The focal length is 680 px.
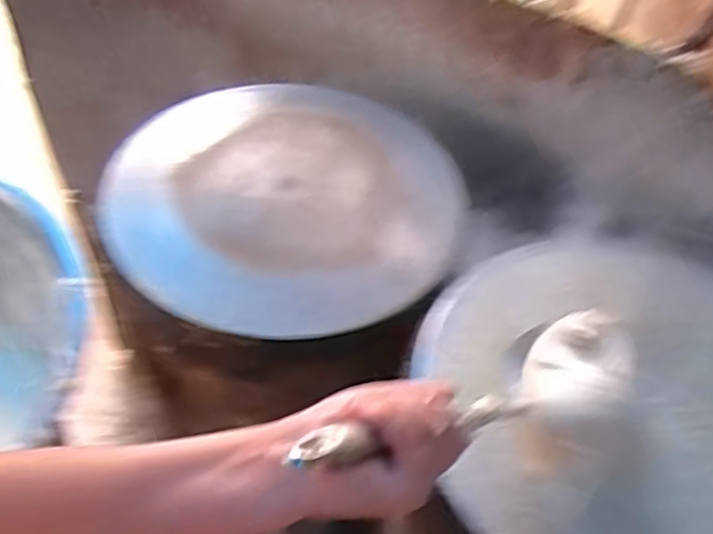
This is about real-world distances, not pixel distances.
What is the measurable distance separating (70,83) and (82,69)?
0.031 metres

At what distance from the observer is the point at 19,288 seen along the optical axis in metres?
0.921

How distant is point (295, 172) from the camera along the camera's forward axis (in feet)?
2.454

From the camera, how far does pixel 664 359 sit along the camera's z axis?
600mm

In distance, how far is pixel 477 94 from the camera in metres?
0.923

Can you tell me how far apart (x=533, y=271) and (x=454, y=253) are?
8.1cm

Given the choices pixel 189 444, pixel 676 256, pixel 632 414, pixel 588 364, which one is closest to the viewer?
pixel 189 444

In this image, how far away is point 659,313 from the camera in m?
0.619

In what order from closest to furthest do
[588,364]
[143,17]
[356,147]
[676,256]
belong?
[588,364] → [676,256] → [356,147] → [143,17]

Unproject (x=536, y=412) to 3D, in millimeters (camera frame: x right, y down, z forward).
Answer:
(131, 106, 493)

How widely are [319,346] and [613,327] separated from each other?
0.258 metres

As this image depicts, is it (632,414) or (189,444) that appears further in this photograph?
(632,414)

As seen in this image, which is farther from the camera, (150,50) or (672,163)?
(150,50)

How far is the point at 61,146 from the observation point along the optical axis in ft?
3.857

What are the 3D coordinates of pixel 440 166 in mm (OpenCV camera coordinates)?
(92, -111, 750)

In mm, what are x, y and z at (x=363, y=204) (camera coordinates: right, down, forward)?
(7, -68, 734)

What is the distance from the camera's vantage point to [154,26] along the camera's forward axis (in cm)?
107.7

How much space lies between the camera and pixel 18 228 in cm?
88.8

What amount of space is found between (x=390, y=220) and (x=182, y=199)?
22.3 centimetres

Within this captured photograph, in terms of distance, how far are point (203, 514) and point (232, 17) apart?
880 mm

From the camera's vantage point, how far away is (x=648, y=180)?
0.788 metres

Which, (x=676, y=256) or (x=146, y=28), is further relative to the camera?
(x=146, y=28)

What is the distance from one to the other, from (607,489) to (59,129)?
3.352 ft
